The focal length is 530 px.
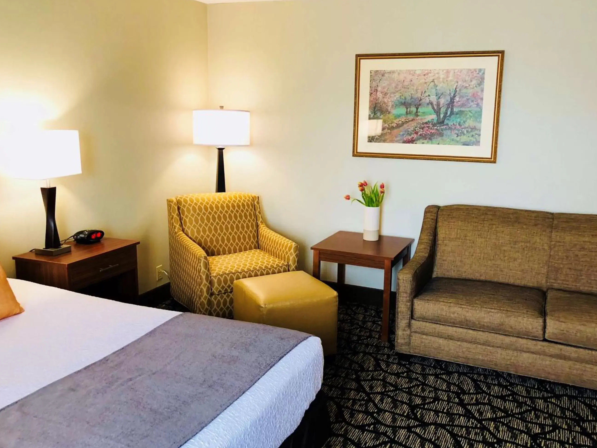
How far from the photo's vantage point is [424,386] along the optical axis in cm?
296

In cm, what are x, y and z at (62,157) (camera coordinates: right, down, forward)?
(-133, -37, 304)

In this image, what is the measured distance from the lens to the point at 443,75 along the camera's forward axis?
378cm

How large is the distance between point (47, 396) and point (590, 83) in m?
3.52

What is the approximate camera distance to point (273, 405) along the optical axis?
1847mm

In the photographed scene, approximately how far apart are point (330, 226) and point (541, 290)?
5.51 ft

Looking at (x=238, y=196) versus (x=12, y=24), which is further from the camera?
(x=238, y=196)

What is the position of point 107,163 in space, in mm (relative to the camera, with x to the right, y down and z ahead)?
(-1330, -418, 3741)

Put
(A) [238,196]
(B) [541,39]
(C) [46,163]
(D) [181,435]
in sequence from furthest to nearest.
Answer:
(A) [238,196] → (B) [541,39] → (C) [46,163] → (D) [181,435]

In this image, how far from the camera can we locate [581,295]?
317 cm

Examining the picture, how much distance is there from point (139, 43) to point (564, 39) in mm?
2946

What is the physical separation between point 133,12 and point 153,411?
3.07 meters

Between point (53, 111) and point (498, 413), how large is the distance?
309 centimetres

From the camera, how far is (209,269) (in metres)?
3.65

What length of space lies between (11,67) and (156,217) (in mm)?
1539

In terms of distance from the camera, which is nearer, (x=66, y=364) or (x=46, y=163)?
(x=66, y=364)

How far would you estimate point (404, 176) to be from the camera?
4032mm

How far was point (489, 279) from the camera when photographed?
3.51m

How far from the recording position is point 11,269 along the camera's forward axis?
10.5ft

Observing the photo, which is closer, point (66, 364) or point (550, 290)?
point (66, 364)

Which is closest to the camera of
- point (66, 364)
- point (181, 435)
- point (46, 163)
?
point (181, 435)

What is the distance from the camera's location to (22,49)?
3.09 metres

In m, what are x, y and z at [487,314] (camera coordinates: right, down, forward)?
(1.08, 0.52, 3.00)
